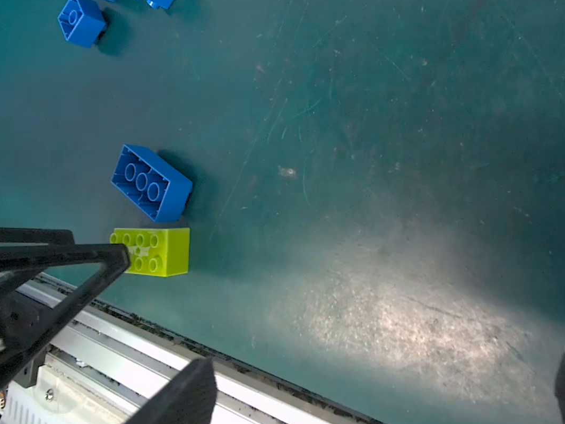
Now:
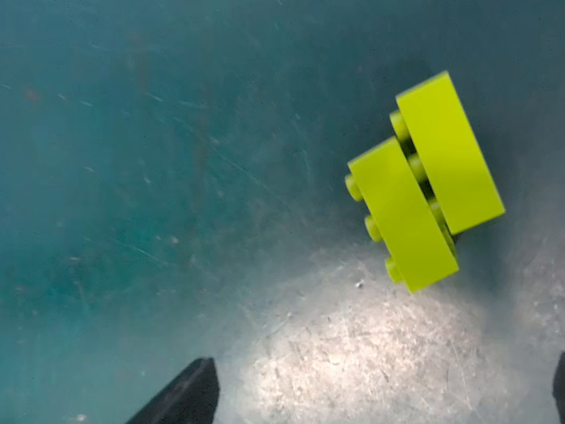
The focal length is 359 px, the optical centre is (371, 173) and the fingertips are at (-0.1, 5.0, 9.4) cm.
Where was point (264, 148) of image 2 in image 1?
[541, 11]
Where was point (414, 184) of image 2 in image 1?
out of view
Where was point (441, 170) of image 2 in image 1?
out of view
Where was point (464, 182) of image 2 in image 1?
out of view
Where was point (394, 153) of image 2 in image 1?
out of view
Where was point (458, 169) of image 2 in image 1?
out of view
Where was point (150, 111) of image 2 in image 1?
out of view
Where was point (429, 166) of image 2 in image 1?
out of view
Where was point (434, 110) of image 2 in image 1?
out of view
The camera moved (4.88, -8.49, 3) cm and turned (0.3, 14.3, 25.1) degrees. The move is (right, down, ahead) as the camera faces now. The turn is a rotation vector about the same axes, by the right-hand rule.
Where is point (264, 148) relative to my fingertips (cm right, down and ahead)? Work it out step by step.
In image 1: (541, 11)
Lens distortion: small
With the camera's turn undone = (541, 11) rotated by (-0.3, -14.3, -25.1) degrees = (367, -13)
Shift in y = -13 - 148 = -161 px
Pixels from centre = -13 - 173 = -186 px
Depth = (focal length * move down - pixels from centre * move ahead) / shift = (359 * (-8.49) - (-186) * 3) / (-161) = (-3047.91 - (-558)) / (-161) = -2489.91 / (-161) = 15.5 cm
Right of the camera = (x - centre x) * depth / focal length = (264 - 371) * 15.5 / 359 = -4.6 cm
Down from the camera = (y - centre y) * depth / focal length = (148 - 173) * 15.5 / 359 = -1.1 cm
From the fingertips = (right, down, depth) - fingertips = (-4.6, -1.1, 15.5) - (-0.1, 5.0, 9.4) = (-4.5, -6.1, 6.1) cm
If I closed now, would that point be between the fingertips? no
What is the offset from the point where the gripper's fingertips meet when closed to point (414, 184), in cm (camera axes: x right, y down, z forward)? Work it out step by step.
In image 1: out of view, so can't triangulate
Depth: about 12.2 cm
Right of the camera = (x - centre x) * depth / focal length = (414 - 371) * 12.2 / 359 = 1.5 cm
Down from the camera = (y - centre y) * depth / focal length = (184 - 173) * 12.2 / 359 = 0.4 cm
From the fingertips = (right, down, depth) - fingertips = (1.5, 0.4, 12.2) - (-0.1, 5.0, 9.4) = (1.6, -4.6, 2.8) cm
If I closed now, would that point be between the fingertips? no
